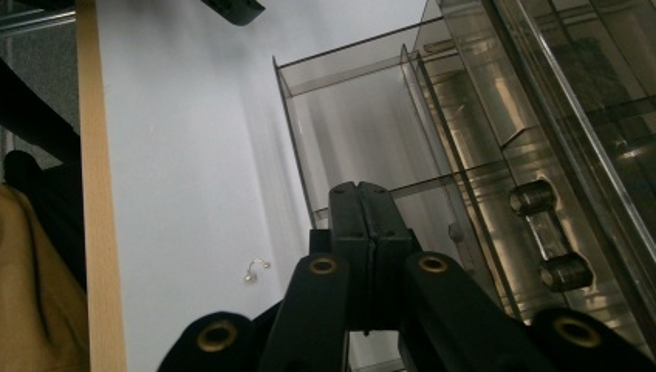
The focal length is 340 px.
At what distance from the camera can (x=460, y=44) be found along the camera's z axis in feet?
0.47

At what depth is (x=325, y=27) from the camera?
0.787 ft

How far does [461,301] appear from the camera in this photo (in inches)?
2.34

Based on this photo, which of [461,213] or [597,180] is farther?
[461,213]

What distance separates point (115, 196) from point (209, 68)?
0.10 meters

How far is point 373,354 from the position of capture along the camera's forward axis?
180 mm

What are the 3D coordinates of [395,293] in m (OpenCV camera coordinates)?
(0.015, 0.025, 0.077)

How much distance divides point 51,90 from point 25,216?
0.93 metres

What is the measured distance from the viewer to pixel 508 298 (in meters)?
0.16

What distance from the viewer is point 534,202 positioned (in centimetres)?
10.9

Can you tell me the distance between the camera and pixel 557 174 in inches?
4.12

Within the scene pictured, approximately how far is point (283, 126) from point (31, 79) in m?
1.15

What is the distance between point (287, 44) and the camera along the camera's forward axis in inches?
9.33

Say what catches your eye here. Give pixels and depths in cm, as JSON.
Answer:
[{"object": "empty drawer", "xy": [341, 117], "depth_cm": 22.0}, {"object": "knobbed handle", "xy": [550, 239], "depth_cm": 10.8}]

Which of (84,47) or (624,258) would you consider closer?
(624,258)

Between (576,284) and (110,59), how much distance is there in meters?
0.29

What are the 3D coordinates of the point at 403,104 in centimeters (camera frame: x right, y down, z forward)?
(4.9, -5.3, 22.0)
